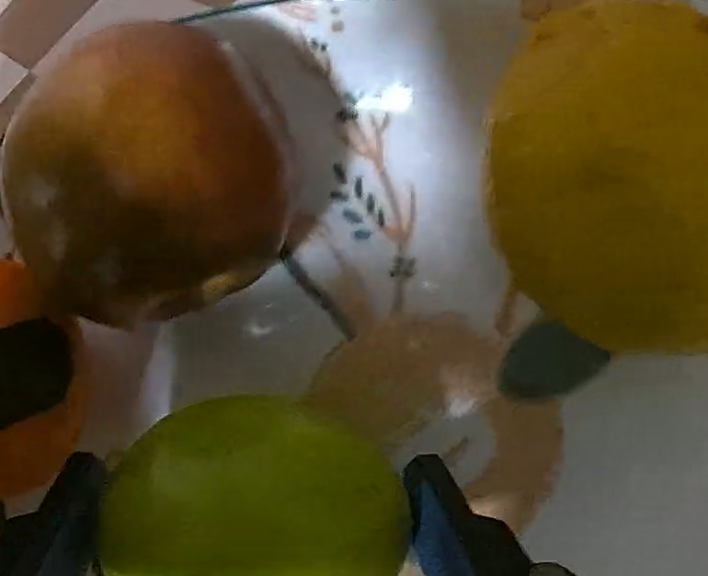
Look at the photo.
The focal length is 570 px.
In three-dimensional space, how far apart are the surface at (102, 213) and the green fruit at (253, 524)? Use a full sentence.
The surface at (102, 213) and the green fruit at (253, 524) are 5.8 cm apart.
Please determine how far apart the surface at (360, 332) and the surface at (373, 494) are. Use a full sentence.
The Euclidean distance from the surface at (360, 332) to the surface at (373, 494) measures 4.8 cm.
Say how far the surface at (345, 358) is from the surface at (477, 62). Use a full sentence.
Between the surface at (345, 358) and the surface at (477, 62), the distance is 7.8 cm.
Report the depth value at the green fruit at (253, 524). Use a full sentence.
The estimated depth of the green fruit at (253, 524) from the camera is 8.5 cm.
